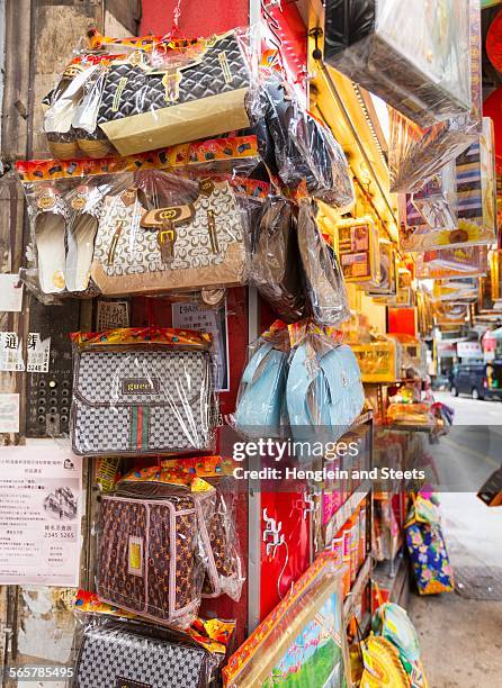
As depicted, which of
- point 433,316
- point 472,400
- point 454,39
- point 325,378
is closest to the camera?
point 454,39

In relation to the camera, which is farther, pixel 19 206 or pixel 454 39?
pixel 19 206

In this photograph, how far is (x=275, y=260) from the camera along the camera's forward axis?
132 centimetres

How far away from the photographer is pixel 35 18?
1.67 meters

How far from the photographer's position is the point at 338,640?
1756 millimetres

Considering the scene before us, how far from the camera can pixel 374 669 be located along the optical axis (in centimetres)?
204

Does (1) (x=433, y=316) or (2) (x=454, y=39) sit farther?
(1) (x=433, y=316)

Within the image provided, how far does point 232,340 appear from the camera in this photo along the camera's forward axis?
5.06ft

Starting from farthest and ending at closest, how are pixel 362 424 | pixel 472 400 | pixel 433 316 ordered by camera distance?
pixel 472 400 > pixel 433 316 > pixel 362 424

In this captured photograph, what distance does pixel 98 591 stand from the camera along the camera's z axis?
1.35m

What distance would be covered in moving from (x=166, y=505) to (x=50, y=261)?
72 centimetres

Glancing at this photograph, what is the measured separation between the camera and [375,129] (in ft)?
10.4

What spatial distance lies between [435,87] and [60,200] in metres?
0.97

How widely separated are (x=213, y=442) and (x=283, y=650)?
620 mm

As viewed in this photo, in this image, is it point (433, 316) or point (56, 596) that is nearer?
point (56, 596)

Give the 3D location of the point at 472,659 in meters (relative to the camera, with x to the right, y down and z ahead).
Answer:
(1.46, 2.08, 3.33)

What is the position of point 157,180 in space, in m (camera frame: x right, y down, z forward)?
(-0.25, -0.43, 1.32)

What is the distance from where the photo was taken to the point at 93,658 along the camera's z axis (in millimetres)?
1276

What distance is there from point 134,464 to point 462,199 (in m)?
2.07

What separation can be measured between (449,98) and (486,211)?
1609 millimetres

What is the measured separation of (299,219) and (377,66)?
45 centimetres

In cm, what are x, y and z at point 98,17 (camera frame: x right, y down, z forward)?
(-49, -105, 163)

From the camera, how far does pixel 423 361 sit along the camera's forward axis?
6.29 metres
